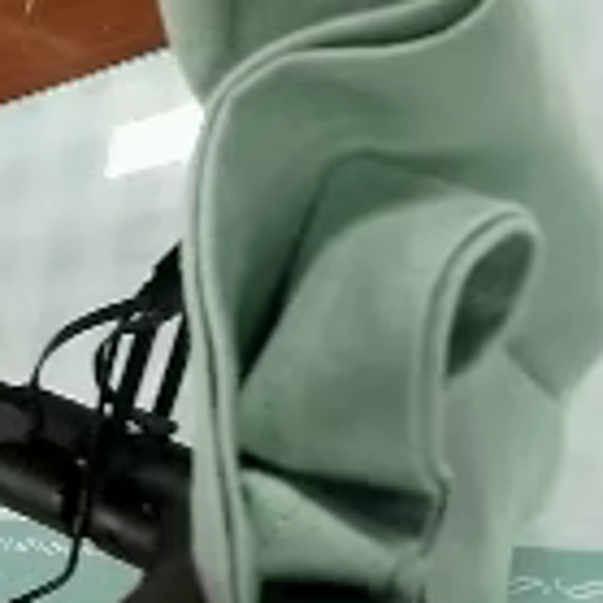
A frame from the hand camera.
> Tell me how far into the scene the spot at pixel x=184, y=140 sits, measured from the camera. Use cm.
72.6
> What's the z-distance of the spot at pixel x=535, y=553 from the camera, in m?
0.487
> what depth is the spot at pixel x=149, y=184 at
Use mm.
733
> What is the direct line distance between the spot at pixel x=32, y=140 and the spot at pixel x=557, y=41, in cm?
45.3
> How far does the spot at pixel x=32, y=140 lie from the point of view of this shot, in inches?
32.9
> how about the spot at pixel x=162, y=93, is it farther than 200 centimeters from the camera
no
